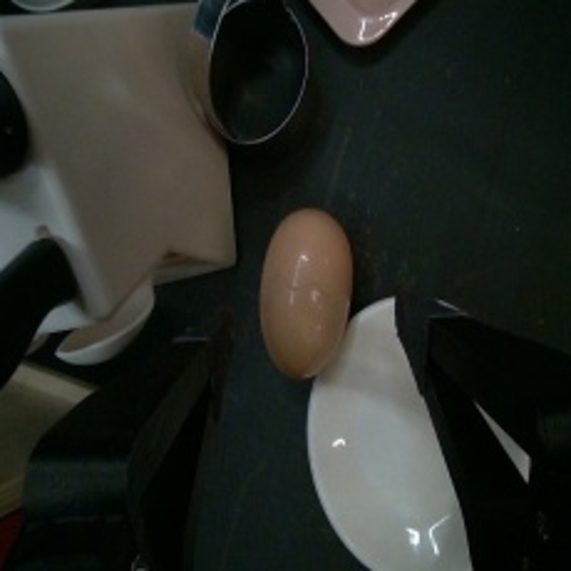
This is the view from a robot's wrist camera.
Is the measured width of the egg below 0.025 meters? (yes/no)
Answer: No
Would a person carrying the small white dish located at (x=398, y=438) over to the black cup have to move it toward the right or the left side of the photo?
Answer: Left
Horizontally in the photo, is the path from the small white dish located at (x=398, y=438) to the egg to the right or to the left?
Answer: Left
